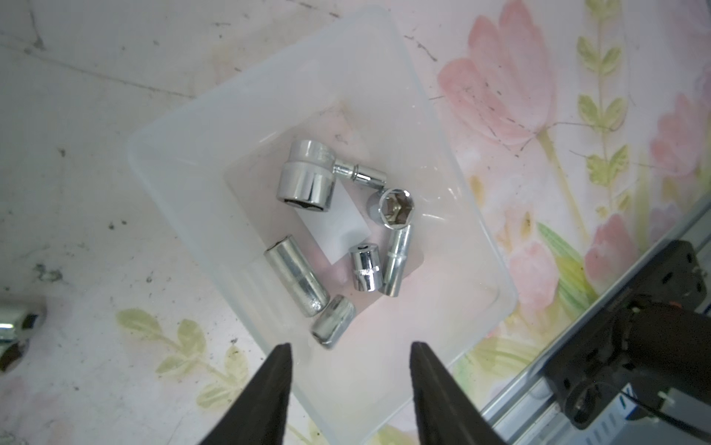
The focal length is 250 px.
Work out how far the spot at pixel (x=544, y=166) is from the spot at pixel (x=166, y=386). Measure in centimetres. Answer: A straight line from the spot at pixel (x=544, y=166) to the spot at pixel (x=166, y=386) would be 32.0 centimetres long.
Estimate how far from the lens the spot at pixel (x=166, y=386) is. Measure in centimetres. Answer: The range from the camera to the spot at pixel (x=166, y=386) is 15.5 centimetres.
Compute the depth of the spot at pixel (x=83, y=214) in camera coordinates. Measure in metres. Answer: Along the camera's viewing axis, the spot at pixel (x=83, y=214) is 0.139 metres out.
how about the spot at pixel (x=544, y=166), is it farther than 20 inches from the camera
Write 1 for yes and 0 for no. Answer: 0
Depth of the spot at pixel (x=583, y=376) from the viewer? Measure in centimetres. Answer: The spot at pixel (x=583, y=376) lies at roughly 22.5 centimetres from the camera.
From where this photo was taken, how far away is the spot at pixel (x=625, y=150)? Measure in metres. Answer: The z-distance from the camera to the spot at pixel (x=625, y=150) is 0.236 metres.
